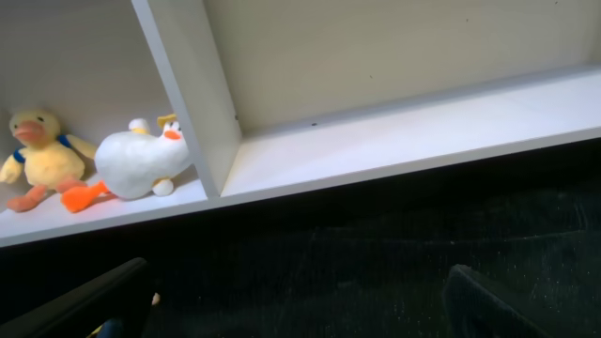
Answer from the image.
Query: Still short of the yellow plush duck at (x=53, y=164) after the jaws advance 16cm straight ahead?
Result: yes
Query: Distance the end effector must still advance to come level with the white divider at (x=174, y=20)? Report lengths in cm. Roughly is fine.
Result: 25cm more.
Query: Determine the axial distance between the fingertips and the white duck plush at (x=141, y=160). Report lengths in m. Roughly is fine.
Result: Estimated 0.22m.
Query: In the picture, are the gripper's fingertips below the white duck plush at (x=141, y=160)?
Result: Yes.
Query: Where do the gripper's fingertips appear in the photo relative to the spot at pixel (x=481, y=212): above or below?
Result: In the photo, the gripper's fingertips are below the spot at pixel (x=481, y=212).
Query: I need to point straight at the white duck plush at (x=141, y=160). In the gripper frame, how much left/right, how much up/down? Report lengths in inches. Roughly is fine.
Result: Aligning the claw with the white duck plush at (x=141, y=160) in gripper coordinates takes 7in to the left and 3in down.
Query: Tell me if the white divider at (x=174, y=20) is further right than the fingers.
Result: no
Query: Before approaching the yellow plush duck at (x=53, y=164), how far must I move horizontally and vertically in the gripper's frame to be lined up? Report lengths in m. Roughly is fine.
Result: The sideways and vertical offset from the gripper's axis to the yellow plush duck at (x=53, y=164) is 0.33m to the left and 0.11m down.
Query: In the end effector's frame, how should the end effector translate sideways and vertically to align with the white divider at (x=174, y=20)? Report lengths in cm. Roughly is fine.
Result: The sideways and vertical offset from the gripper's axis to the white divider at (x=174, y=20) is 12cm to the left and 6cm up.
